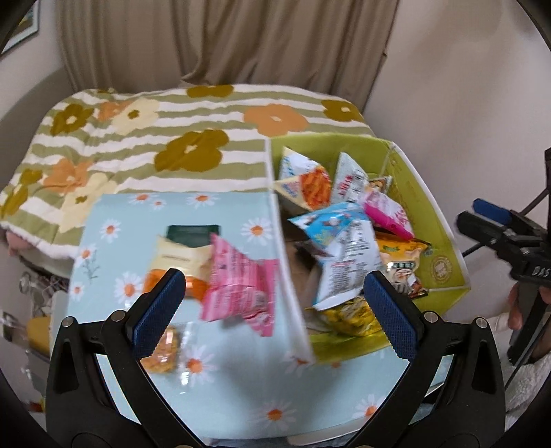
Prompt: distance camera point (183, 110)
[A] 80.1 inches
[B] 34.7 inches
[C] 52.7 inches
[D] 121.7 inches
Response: B

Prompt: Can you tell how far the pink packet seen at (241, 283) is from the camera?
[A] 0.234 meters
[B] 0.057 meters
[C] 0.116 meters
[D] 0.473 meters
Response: A

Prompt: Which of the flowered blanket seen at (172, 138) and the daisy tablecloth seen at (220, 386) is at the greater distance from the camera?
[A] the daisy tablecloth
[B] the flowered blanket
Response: B

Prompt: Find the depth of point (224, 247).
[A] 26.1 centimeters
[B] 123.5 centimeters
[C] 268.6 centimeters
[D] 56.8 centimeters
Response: A

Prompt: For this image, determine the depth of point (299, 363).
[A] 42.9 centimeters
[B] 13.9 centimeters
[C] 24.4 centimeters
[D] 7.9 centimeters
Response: C

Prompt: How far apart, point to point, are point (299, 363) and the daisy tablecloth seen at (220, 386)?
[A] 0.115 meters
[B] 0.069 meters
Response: A

